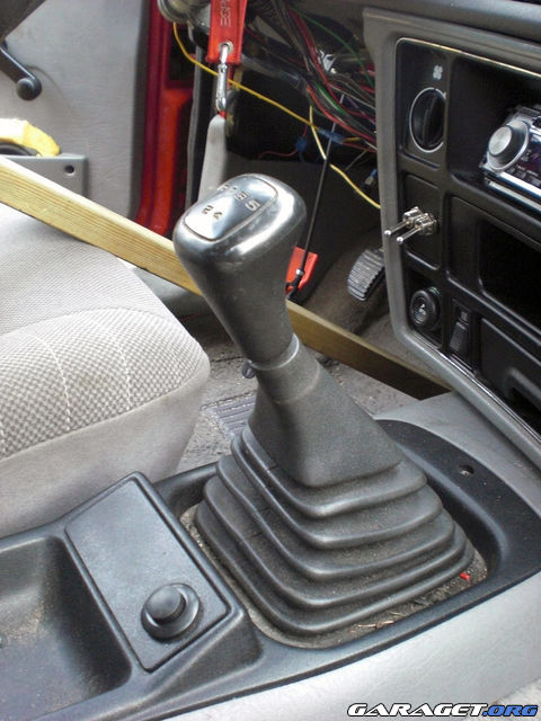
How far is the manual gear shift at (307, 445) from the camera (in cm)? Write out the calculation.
Edges: (184, 213), (380, 613)
Actual size ≈ 25.8 cm
Apparent size = √((380 - 184)² + (613 - 213)²) = 445 px
Focal length ≈ 790 px
Distance = focal length × actual size / apparent size = 790 × 25.8 / 445 = 45.8 cm
